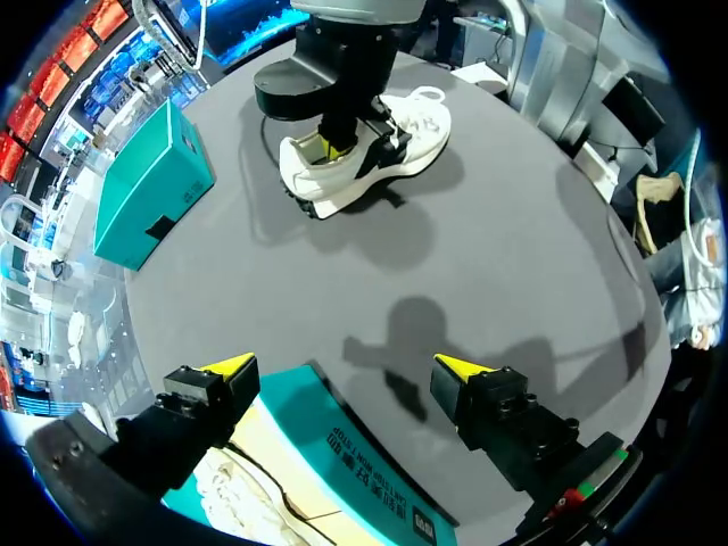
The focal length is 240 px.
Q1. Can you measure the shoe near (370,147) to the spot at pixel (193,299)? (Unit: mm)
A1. 368 mm

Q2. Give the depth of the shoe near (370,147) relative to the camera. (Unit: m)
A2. 0.257 m

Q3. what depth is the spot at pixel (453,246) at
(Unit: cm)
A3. 30.5 cm

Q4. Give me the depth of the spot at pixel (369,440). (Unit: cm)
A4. 25.5 cm

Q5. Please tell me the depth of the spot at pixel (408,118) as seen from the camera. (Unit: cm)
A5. 28.6 cm

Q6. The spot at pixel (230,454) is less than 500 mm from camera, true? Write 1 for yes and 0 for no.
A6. 1

